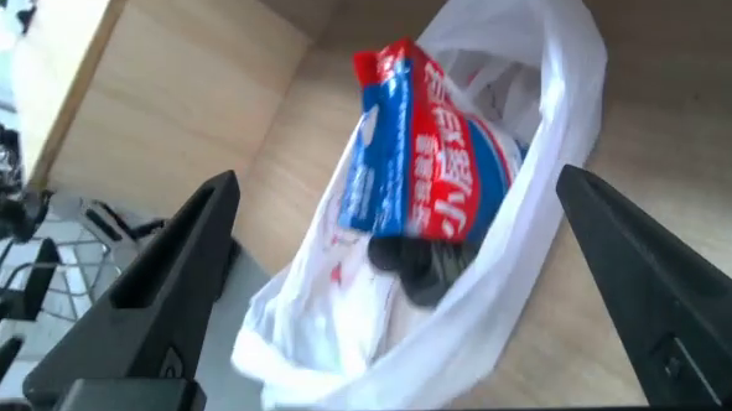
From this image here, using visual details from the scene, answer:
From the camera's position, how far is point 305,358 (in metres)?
0.346

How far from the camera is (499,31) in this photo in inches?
13.09

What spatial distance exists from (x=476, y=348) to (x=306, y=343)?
5.62 inches

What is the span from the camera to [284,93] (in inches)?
25.39

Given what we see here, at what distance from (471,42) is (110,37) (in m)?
0.417

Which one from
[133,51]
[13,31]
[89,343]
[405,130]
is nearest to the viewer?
[89,343]

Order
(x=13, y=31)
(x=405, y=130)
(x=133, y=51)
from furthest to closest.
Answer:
1. (x=13, y=31)
2. (x=133, y=51)
3. (x=405, y=130)

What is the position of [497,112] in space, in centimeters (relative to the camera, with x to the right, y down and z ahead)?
(11.8, -8.4, 36.5)

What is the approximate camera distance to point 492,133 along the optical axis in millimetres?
334

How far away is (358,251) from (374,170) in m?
0.114

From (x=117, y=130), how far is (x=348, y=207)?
397 mm

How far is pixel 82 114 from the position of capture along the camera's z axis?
1.603ft

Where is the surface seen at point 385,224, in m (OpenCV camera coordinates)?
(0.014, 0.013, 0.283)

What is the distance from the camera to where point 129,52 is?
0.491 meters

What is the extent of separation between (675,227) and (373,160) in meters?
0.198

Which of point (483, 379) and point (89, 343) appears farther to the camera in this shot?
point (483, 379)

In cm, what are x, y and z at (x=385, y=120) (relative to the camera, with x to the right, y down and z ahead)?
(1.5, -6.3, 29.8)

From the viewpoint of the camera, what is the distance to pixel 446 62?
14.00 inches

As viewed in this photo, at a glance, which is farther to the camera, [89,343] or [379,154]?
[379,154]

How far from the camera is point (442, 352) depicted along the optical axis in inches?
12.10

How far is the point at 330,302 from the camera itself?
374 millimetres

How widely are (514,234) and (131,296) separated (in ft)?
0.852
